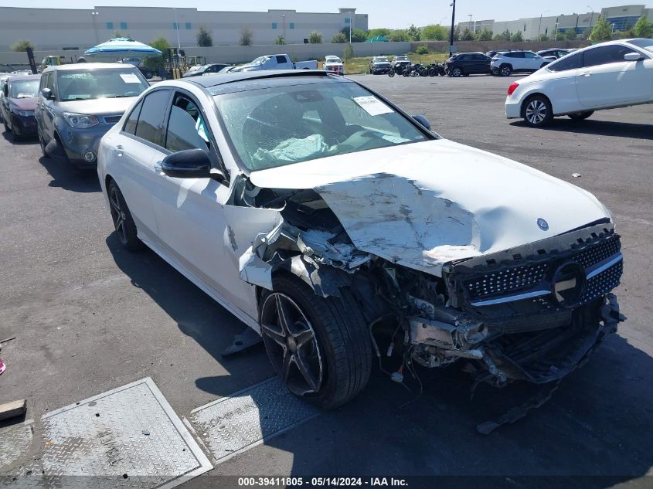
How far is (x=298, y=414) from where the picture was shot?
315 centimetres

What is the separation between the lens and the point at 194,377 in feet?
11.6

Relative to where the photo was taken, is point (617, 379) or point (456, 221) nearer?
point (456, 221)

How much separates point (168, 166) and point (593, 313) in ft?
9.17

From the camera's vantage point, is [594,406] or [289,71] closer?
[594,406]

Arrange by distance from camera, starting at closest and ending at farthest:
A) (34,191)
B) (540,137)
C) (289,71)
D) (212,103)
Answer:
(212,103)
(289,71)
(34,191)
(540,137)

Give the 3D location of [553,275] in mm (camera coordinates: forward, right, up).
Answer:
(2691, 1147, -156)

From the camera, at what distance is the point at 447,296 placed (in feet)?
8.68

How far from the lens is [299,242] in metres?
2.85

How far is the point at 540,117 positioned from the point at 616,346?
978 centimetres

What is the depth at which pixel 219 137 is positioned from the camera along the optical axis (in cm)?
362

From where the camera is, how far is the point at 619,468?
262 centimetres

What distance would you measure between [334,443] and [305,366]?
0.45 meters

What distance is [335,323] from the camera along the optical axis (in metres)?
2.78

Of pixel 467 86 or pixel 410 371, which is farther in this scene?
pixel 467 86

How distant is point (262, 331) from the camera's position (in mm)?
3346

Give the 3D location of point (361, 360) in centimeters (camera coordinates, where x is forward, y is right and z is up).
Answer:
(283, 18, -62)

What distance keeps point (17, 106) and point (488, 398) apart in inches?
574

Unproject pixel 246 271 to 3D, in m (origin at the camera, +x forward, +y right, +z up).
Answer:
(3.09, -0.47, -0.16)

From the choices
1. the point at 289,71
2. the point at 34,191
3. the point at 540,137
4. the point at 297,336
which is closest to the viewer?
the point at 297,336

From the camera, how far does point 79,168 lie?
30.0ft

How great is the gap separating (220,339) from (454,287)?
6.82 feet

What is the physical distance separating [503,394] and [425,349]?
0.81 m
